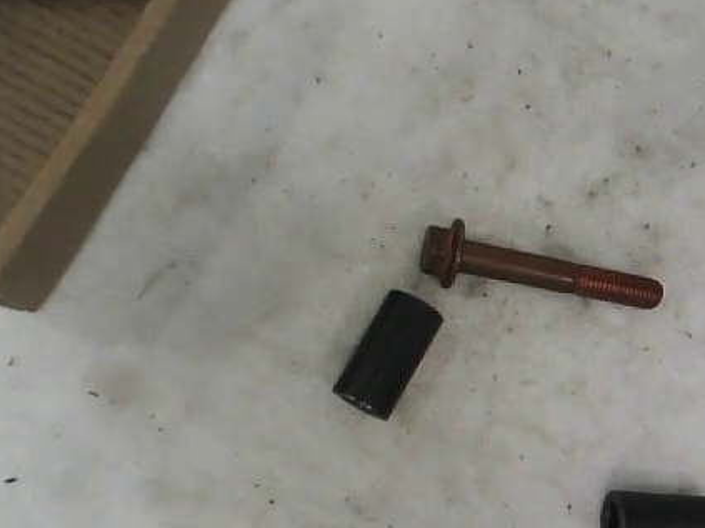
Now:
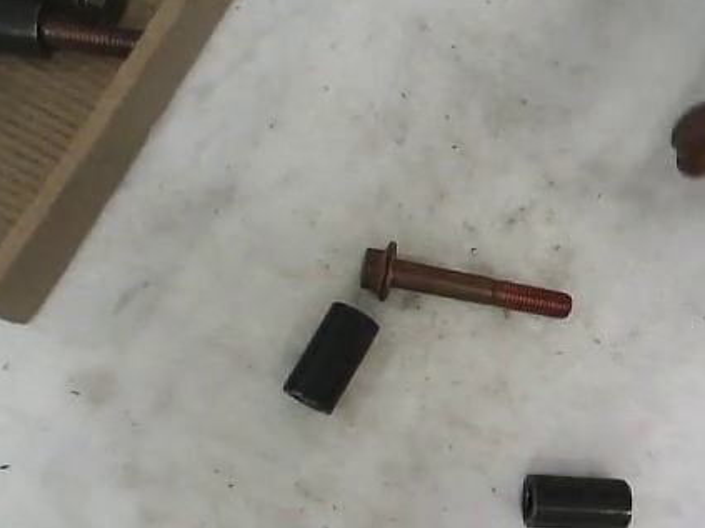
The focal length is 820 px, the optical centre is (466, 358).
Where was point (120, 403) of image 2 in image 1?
[145, 406]
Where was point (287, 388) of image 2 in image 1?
[337, 389]
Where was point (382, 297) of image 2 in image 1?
[446, 283]
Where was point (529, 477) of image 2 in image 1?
[611, 493]
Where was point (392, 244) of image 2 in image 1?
[458, 221]
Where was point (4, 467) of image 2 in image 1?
[11, 480]
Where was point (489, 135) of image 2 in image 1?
[567, 94]
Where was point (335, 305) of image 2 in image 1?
[392, 293]
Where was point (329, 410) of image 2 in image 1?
[385, 415]
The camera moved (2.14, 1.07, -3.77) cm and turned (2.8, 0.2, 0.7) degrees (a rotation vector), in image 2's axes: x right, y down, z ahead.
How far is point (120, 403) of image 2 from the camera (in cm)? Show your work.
Match in image 1: (145, 406)
Lens distortion: small
Corrected for the turn = (145, 406) rotated by (-2.8, -0.2, -0.7) degrees = (141, 450)
Parallax in y = 450 - 403 = 47 px
Pixels from centre = 450 - 358 = 92 px
Depth = (focal length · move down - pixels from centre · move ahead) / parallax = (820 · 1.07 - 92 · (-3.77)) / 47 = (877.4 - (-346.84)) / 47 = 1224.24 / 47 = 26.0 cm
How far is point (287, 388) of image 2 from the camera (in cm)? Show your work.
Match in image 1: (337, 389)
Lens distortion: small
Corrected for the turn = (337, 389) rotated by (-2.8, -0.2, -0.7) degrees = (334, 431)
Parallax in x = 334 - 287 = 47 px
Pixels from centre = 334 - 466 = -132 px
Depth = (focal length · move right - pixels from centre · move ahead) / parallax = (820 · 2.14 - (-132) · (-3.77)) / 47 = (1754.8 - 497.64) / 47 = 1257.16 / 47 = 26.7 cm
